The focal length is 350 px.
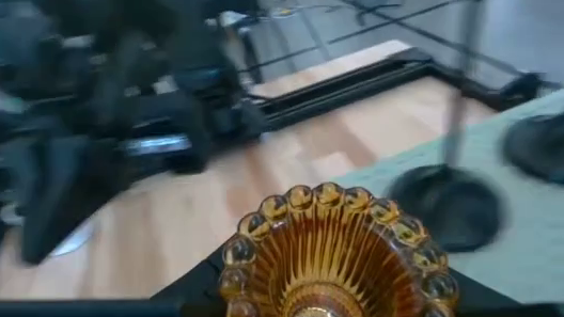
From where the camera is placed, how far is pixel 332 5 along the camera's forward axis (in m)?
3.797

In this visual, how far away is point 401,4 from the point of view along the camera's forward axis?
343.5cm

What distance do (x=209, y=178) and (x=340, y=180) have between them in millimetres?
293

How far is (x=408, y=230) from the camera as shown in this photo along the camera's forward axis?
0.077 m

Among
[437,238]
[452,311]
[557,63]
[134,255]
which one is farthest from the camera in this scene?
[557,63]

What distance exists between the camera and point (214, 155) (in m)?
0.553

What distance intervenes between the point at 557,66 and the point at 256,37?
2.469 meters

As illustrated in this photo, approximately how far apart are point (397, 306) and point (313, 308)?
2.6cm

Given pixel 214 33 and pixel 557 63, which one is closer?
pixel 214 33

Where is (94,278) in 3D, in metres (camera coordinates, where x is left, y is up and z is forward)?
(0.223, -0.142, 0.404)

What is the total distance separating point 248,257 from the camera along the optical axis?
7.5cm

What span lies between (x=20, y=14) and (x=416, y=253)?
23.5 cm

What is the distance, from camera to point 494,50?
240.2 centimetres

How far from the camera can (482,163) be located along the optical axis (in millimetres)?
239

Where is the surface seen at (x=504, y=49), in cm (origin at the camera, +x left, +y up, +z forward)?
(-150.0, 73.2, 238.4)

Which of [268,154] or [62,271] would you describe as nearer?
[62,271]

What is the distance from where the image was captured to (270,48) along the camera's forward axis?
325.3 centimetres

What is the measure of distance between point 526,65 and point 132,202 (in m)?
2.488

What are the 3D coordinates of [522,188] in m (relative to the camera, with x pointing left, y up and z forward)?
(-0.149, -0.019, 0.216)

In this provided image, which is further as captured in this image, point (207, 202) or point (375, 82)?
point (375, 82)

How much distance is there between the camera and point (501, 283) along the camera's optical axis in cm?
17.2

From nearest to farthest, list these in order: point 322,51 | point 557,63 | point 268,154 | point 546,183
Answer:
point 546,183, point 268,154, point 557,63, point 322,51

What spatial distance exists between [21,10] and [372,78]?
0.518 meters
